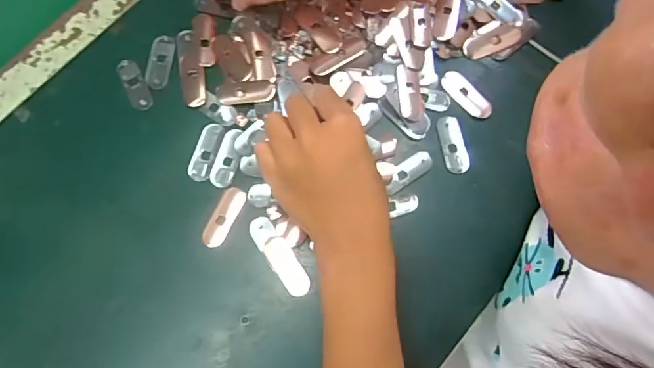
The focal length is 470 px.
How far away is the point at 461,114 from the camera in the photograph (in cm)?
39.8

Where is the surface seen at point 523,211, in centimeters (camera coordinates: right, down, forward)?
(16.0, 2.3, 38.1)

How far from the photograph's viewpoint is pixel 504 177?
1.273 feet

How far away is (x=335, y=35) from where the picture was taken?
15.99 inches

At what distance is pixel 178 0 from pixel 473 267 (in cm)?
34.3

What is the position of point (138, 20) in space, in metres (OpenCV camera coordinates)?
(-0.167, -0.145, 0.416)

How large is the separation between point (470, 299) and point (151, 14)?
0.365m

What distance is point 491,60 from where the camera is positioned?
0.413m

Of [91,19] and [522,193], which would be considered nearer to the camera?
[522,193]

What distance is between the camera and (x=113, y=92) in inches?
15.84

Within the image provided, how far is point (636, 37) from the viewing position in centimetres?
8.7

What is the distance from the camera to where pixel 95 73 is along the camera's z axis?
405mm

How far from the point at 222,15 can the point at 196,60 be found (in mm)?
49

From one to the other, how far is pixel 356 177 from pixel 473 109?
0.155 metres

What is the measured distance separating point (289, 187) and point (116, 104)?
0.623ft

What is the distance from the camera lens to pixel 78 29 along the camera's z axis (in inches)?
16.57

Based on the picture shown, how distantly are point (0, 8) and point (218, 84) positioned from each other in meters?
0.248

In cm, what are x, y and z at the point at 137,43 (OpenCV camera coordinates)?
(-16.6, -12.3, 41.1)

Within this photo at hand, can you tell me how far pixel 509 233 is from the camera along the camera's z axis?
0.378 metres
